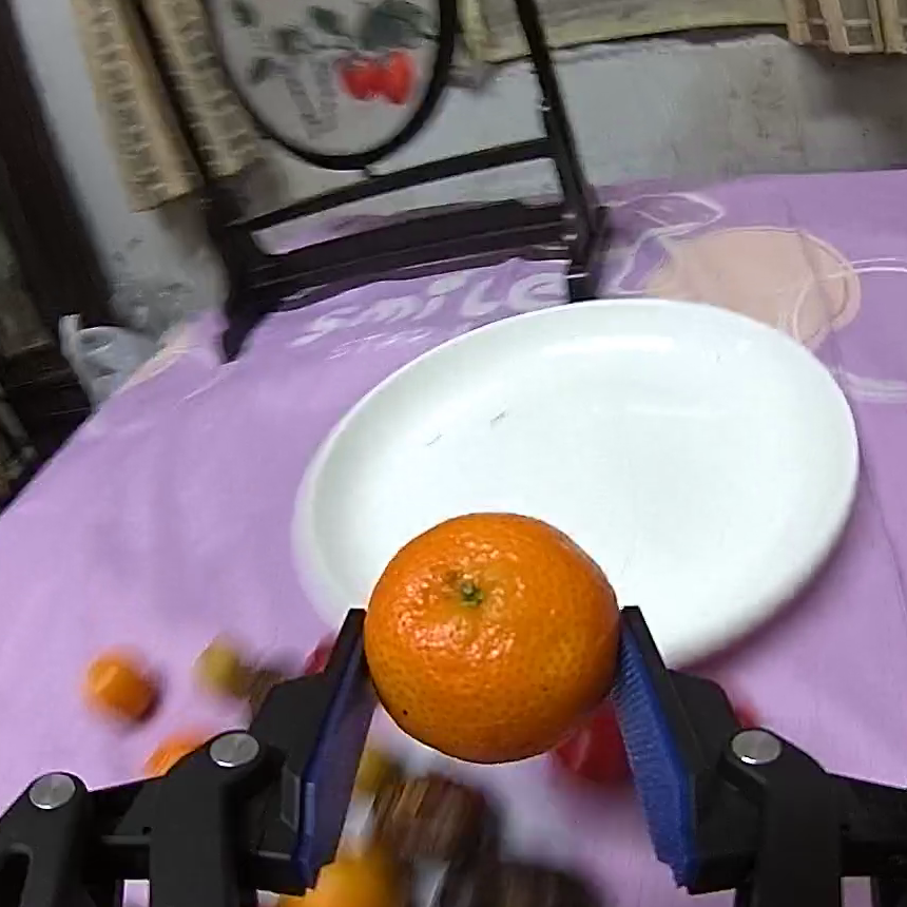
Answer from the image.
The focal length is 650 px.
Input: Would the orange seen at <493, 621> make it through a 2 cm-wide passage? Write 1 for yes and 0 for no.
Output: 0
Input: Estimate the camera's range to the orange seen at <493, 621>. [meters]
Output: roughly 0.098 m
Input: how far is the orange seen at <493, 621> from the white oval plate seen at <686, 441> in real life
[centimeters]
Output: roughly 23.3 cm
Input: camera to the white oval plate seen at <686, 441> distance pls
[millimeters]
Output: roughly 309 mm
